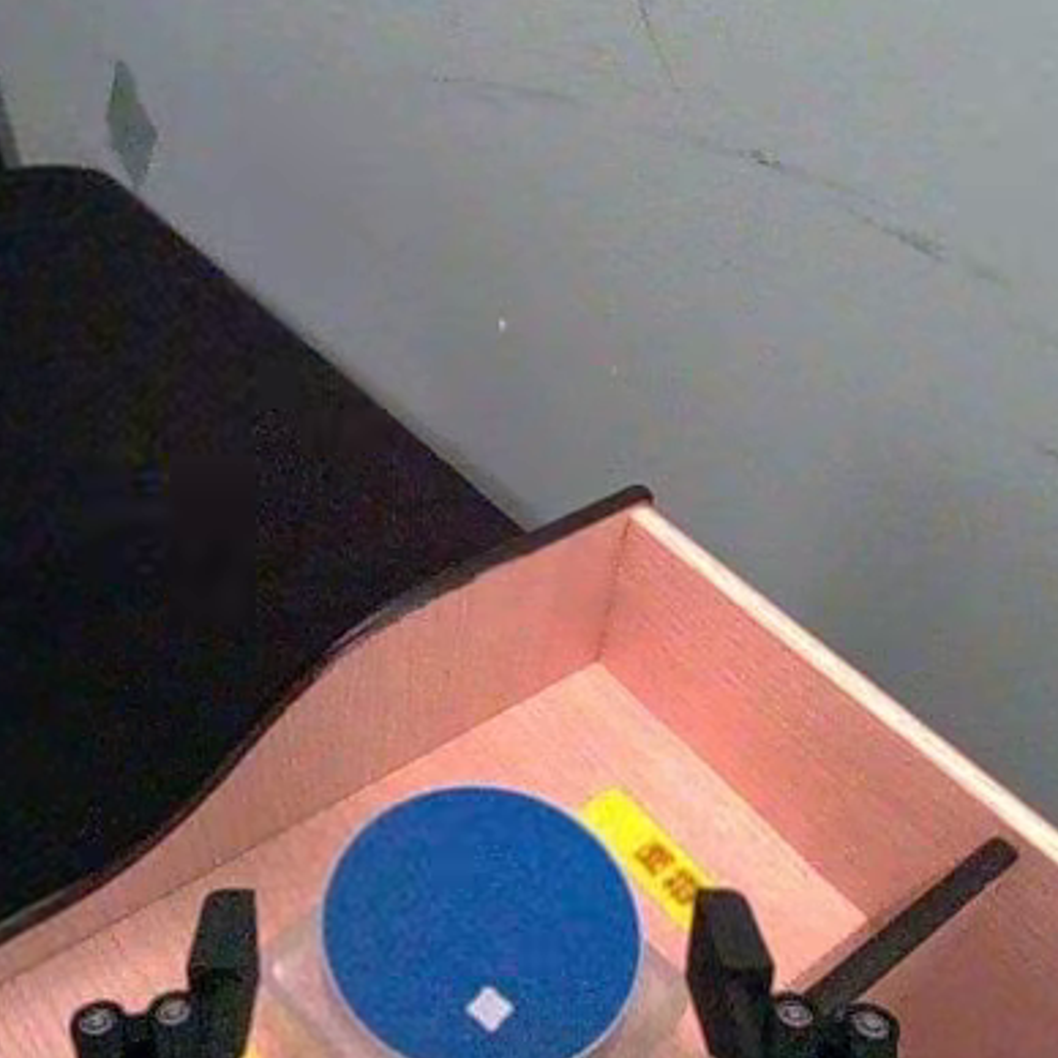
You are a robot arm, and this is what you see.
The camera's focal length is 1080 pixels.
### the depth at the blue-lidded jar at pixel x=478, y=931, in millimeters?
It's about 173 mm away.

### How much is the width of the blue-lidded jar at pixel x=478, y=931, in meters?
Looks like 0.049 m.

